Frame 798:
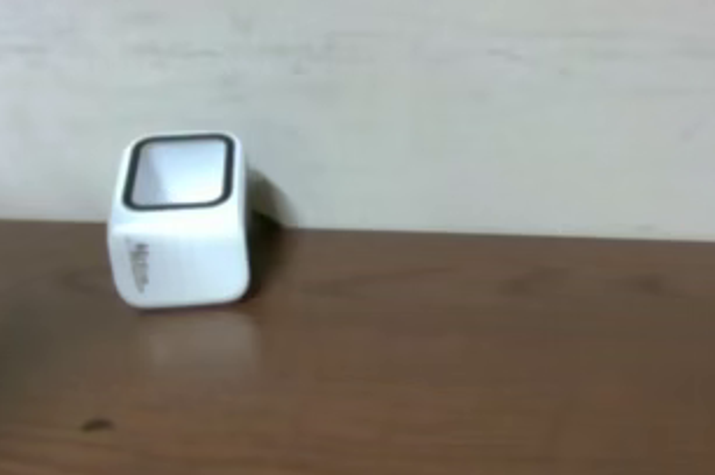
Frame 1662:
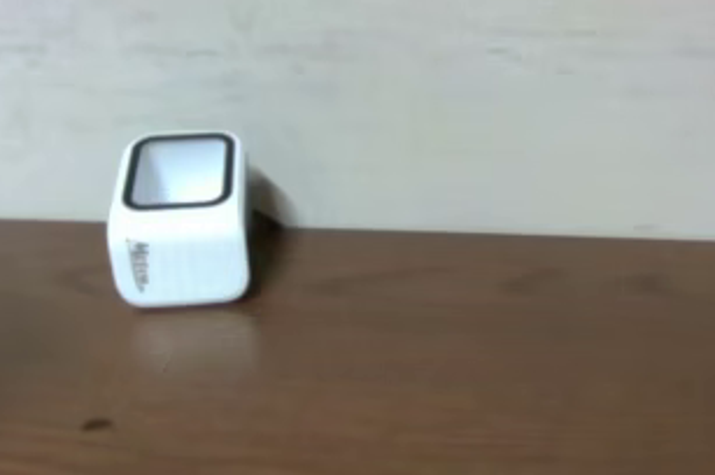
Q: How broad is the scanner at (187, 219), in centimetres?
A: Best guess: 8.8 cm.
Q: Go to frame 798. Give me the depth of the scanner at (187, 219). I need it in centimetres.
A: Looks like 48.2 cm.
